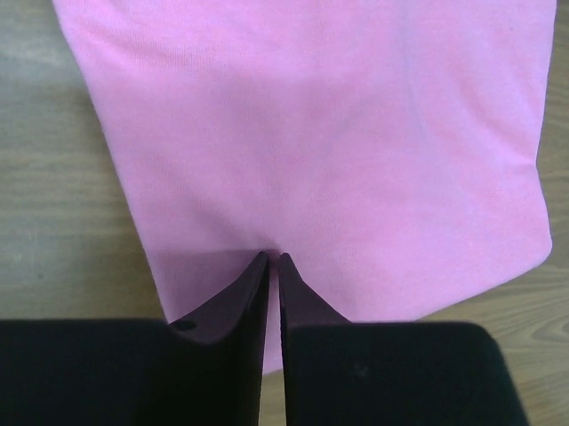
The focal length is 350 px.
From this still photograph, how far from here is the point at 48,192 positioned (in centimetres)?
11.7

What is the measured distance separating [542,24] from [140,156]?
0.200 meters

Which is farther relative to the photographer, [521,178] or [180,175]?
[521,178]

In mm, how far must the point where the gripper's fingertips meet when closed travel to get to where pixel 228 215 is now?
27

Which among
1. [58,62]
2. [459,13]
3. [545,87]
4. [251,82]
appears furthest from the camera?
[545,87]

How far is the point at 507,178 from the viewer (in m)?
0.190

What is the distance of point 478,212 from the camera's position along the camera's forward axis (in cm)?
19.0

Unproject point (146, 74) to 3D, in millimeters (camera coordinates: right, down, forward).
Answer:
(-47, -48, 115)

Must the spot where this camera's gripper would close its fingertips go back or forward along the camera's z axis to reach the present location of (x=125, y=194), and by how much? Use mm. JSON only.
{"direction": "back", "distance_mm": 26}

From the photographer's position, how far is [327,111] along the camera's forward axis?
0.144 metres

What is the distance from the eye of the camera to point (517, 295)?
0.763 feet

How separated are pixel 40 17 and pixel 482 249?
22.4 centimetres

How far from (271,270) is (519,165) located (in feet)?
0.521

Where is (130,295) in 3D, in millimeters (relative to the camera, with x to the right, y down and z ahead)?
(-62, 31, 137)

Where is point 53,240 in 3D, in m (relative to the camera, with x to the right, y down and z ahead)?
(-0.083, 0.008, 0.122)

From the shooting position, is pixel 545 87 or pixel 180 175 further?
pixel 545 87

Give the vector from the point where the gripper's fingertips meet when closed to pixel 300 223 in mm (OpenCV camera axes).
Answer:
(12, -14, 2)

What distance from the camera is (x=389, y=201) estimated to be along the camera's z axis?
0.547 feet

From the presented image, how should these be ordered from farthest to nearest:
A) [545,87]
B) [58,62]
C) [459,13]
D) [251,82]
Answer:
[545,87] → [459,13] → [251,82] → [58,62]

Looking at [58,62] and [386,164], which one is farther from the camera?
[386,164]

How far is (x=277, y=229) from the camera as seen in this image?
0.149 meters

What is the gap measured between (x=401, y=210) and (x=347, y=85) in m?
0.066

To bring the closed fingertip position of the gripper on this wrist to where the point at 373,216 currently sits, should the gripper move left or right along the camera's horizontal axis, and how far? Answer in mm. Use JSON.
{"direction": "right", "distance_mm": 47}

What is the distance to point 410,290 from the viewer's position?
186 mm

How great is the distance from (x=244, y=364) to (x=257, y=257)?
0.236 ft

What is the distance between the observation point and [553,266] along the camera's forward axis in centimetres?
23.9

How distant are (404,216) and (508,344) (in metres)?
0.153
